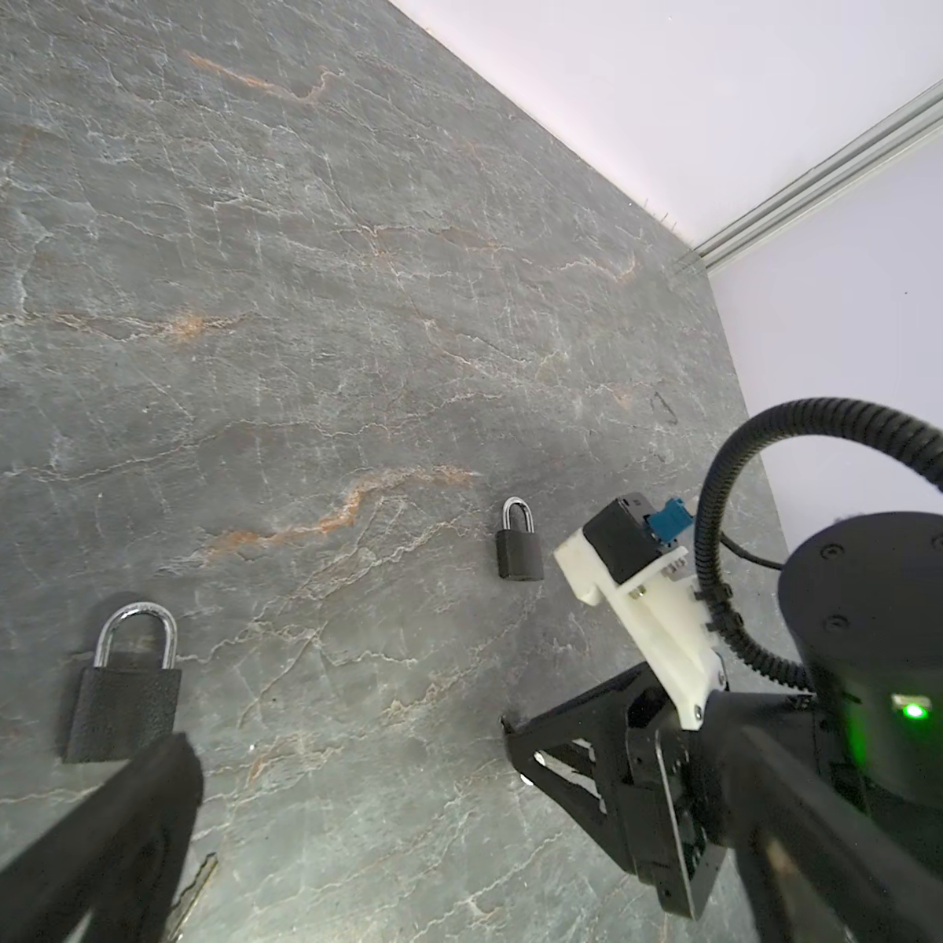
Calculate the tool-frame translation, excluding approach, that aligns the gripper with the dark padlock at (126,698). 11.2 centimeters to the left; 6.5 centimeters down
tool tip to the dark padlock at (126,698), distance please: 14.8 centimeters
